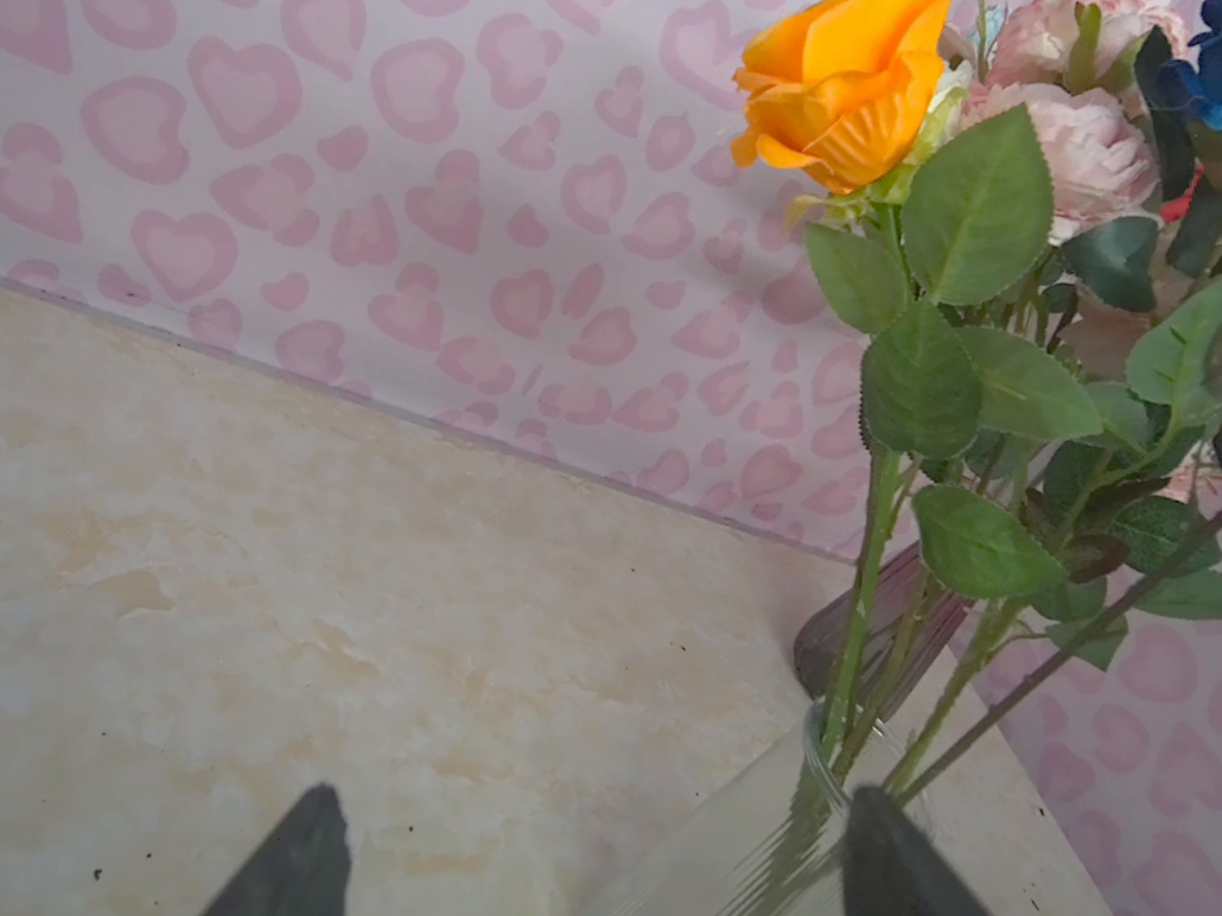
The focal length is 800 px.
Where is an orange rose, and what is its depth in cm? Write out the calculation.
Pixel: (844, 71)
Opposite edges: (752, 42), (933, 94)
Apparent size = sqrt((933 - 752)^2 + (94 - 42)^2) = 188 px
Actual size ≈ 5.4 cm
Distance from the camera = focal length * actual size / apparent size = 800 * 5.4 / 188 = 23.0 cm
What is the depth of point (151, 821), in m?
0.371
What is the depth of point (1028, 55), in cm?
33.4
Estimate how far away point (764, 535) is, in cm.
87.9
